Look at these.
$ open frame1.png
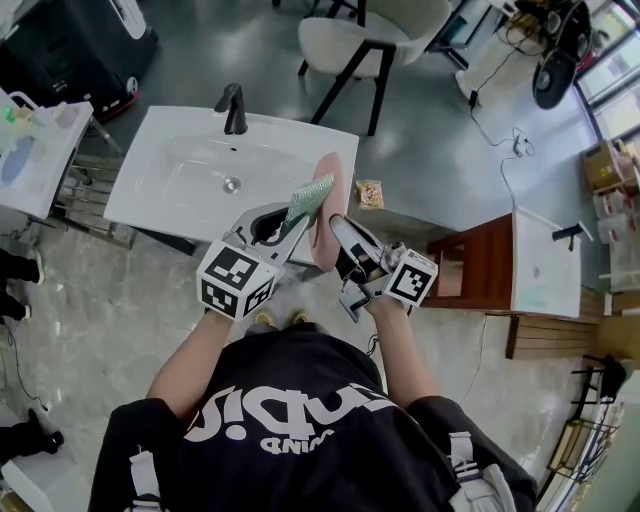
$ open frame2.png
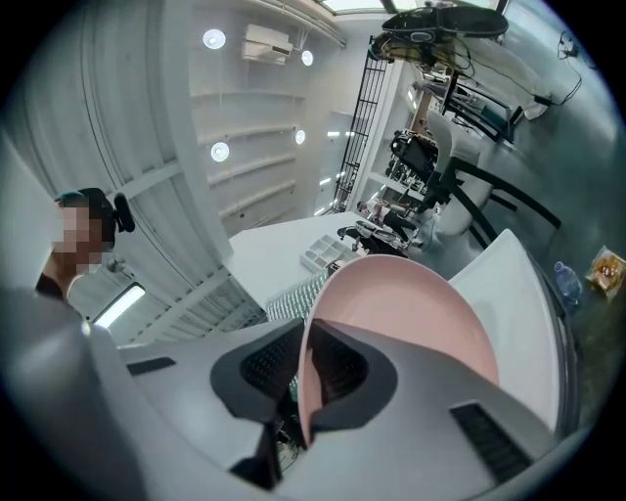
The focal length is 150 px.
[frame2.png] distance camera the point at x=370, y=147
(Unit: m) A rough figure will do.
The depth is 4.3 meters.
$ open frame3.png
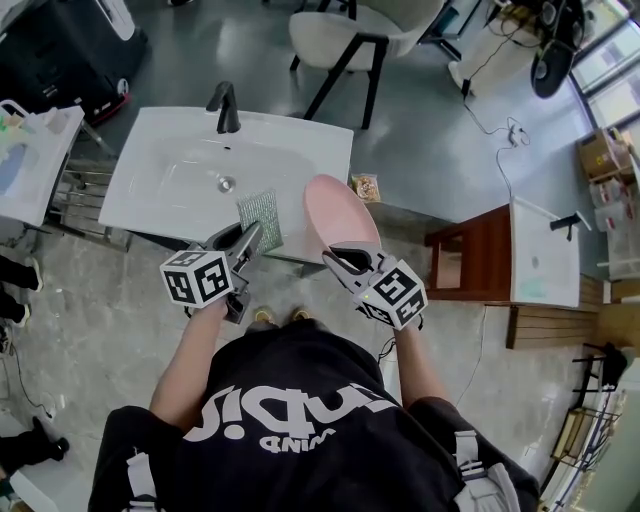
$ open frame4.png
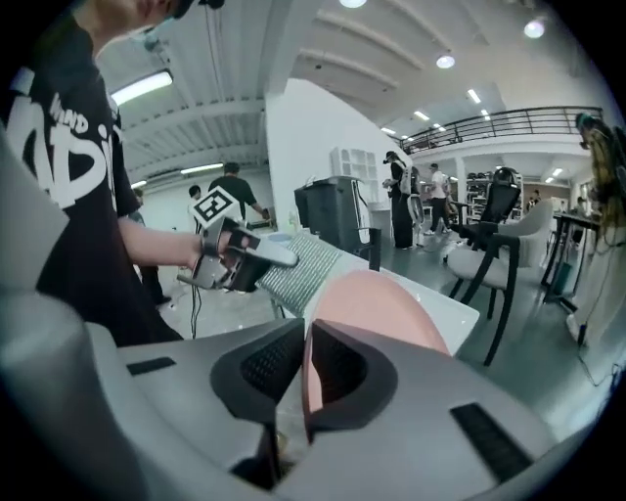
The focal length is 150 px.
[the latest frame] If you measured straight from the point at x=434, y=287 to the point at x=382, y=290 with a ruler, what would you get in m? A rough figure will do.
~1.6 meters
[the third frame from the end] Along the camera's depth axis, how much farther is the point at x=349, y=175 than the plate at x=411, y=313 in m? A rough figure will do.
I'd say 5.5 meters.
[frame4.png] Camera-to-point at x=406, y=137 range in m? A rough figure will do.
It's about 4.4 meters away.
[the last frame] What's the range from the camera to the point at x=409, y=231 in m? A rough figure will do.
Its depth is about 2.1 meters.
